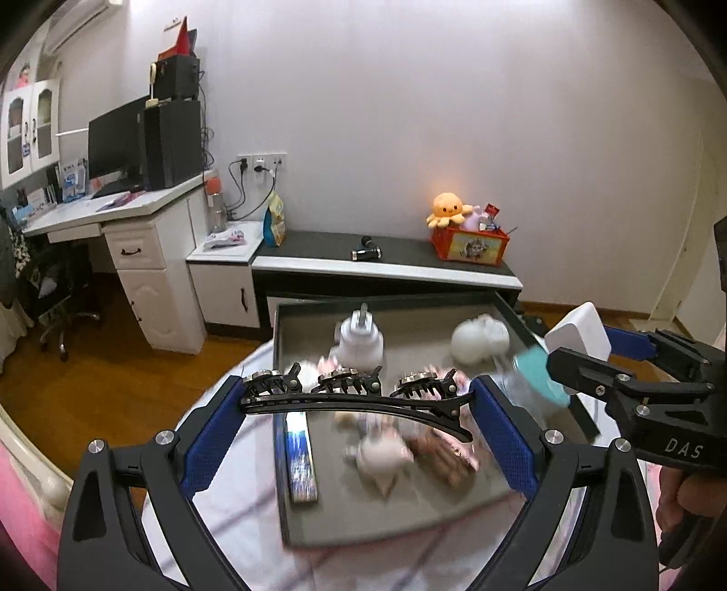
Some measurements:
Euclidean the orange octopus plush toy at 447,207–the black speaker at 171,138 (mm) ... 1195
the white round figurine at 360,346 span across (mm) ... 51
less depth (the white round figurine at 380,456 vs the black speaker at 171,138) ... white round figurine
